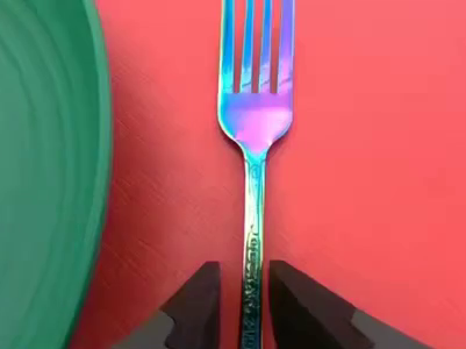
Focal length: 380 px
jaw alignment to the fork near (253,128): right by 0.4 centimeters, up by 3.8 centimeters
the fork near (253,128) along-axis offset from fingertips: 2.4 centimeters
